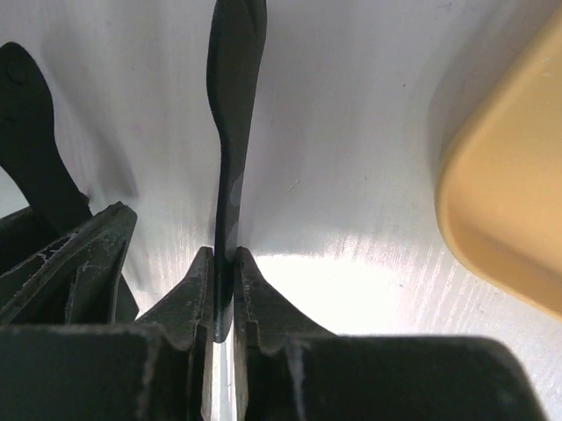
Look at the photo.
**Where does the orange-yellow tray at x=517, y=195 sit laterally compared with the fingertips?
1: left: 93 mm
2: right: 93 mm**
2: right: 93 mm

